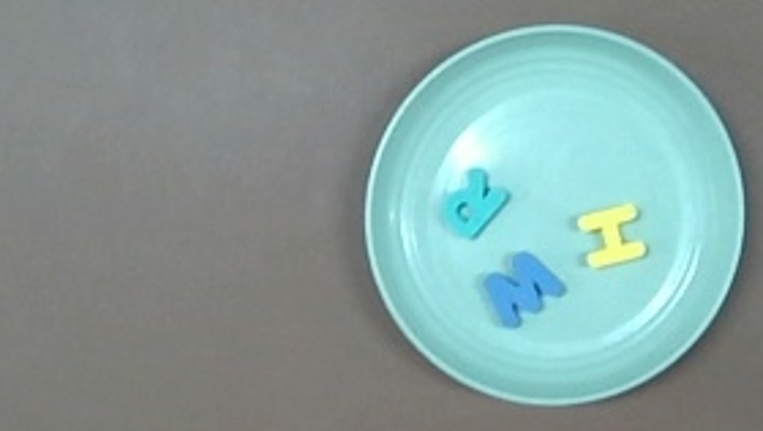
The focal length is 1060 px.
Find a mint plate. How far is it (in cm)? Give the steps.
Location: (600, 126)
Endpoints: (555, 25), (555, 405)
Span in pixels = 405 - 25 = 380 px
Real span ≈ 20.1 cm
Depth = focal length * real span / span in pixels = 1060 * 20.1 / 380 = 56.1 cm
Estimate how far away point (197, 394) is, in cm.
61.4
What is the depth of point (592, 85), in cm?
56.3
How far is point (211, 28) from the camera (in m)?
0.584
